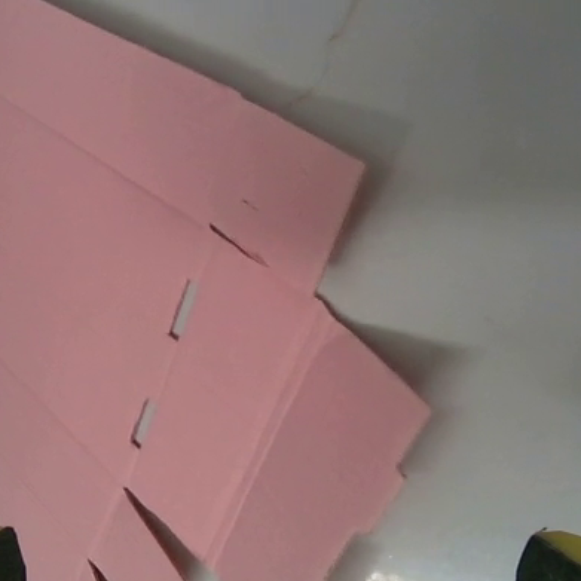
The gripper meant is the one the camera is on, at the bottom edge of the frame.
Advance the TCP 20 centimeters along its approach direction: would it remain short of the paper box at x=86, y=290? Return a boolean. False
Can you confirm the paper box at x=86, y=290 lies to the right of the end effector? Return a boolean. False
